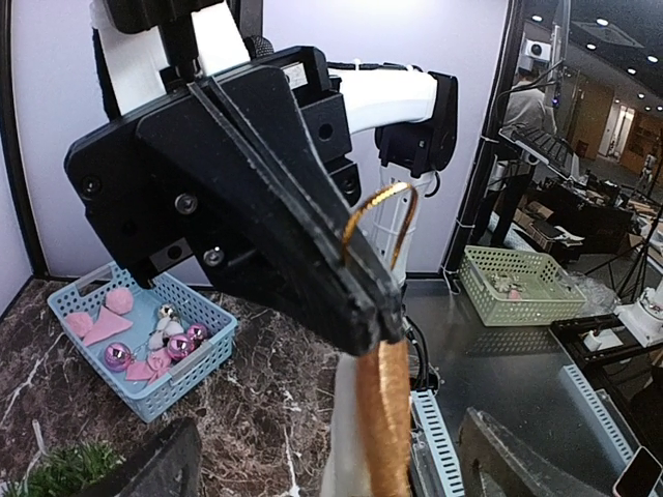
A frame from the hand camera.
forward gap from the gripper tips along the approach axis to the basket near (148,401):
9 in
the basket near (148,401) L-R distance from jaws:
left 9 in
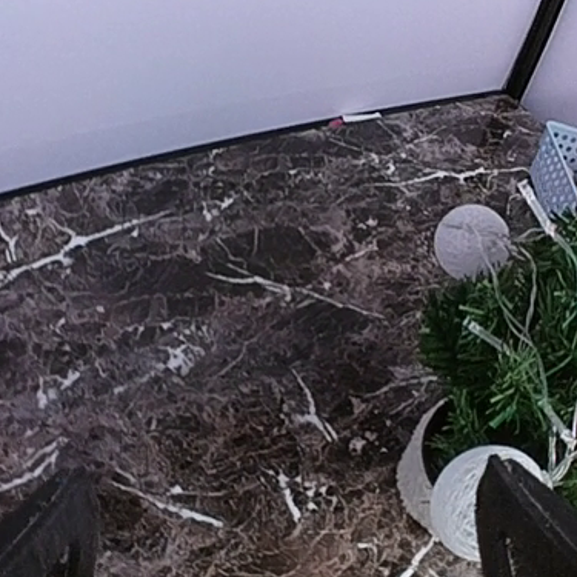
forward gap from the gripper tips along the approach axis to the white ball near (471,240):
8 in
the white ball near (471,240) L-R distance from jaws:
right 5 in
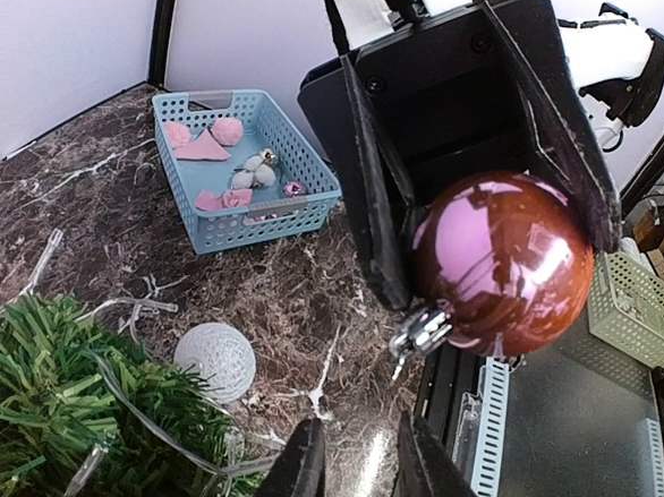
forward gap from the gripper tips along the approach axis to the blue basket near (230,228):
14 in
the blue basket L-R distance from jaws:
left 6 in
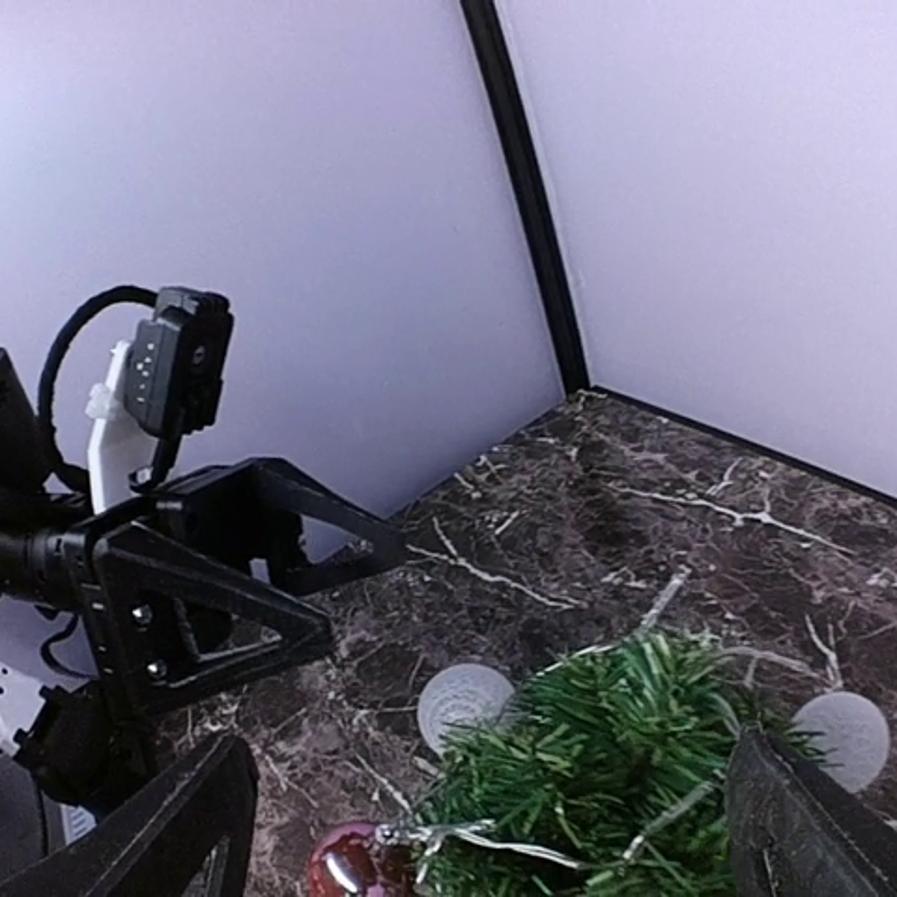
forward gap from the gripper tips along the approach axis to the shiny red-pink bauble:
2 in
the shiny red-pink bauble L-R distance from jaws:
left 2 in
